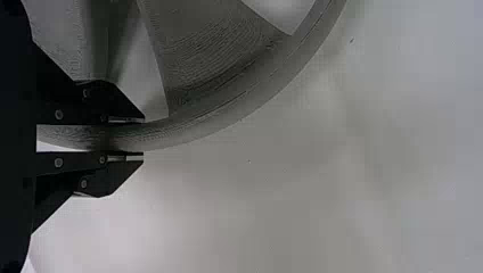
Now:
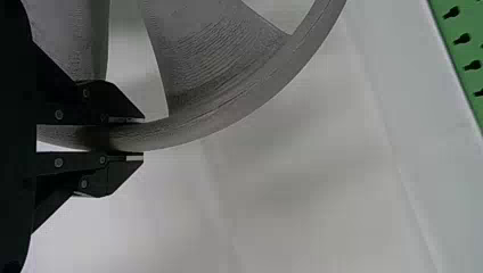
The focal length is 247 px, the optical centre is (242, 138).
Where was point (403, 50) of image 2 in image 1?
out of view
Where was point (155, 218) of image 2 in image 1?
[279, 243]
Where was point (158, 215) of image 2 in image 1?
[284, 238]
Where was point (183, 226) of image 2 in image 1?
[325, 257]
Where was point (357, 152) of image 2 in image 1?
out of view
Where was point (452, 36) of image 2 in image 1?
out of view
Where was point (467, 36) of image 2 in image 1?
out of view
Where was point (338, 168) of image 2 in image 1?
out of view
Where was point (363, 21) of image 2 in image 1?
out of view
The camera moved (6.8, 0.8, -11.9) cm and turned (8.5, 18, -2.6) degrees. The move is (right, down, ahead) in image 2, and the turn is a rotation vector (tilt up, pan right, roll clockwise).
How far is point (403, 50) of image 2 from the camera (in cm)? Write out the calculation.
Same point in image 1: out of view, so can't triangulate
Depth ≈ 42.2 cm
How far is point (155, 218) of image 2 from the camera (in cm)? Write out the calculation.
Same point in image 1: (279, 243)
Lens distortion: small
Corrected for the turn = (279, 243) rotated by (-8.5, -18, 2.6) degrees = (194, 290)
Parallax in y = 290 − 218 = 72 px
Pixels from centre = 290 − 138 = 152 px
Depth = (focal length × move down − pixels from centre × move ahead) / parallax = (247 × 0.8 − 152 × (-11.9)) / 72 = (197.6 − (-1808.8)) / 72 = 2006.4 / 72 = 27.9 cm
